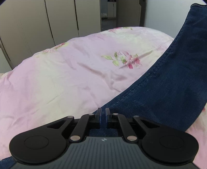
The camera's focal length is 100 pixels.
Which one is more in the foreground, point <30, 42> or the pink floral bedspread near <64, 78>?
the pink floral bedspread near <64, 78>
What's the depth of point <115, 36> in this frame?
approximately 44.7 cm
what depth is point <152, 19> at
approximately 148.7 cm
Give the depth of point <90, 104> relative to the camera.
approximately 22.3 cm
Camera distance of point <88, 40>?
approximately 40.8 cm
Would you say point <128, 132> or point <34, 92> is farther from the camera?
point <34, 92>
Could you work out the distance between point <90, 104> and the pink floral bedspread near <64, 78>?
approximately 12.7 cm
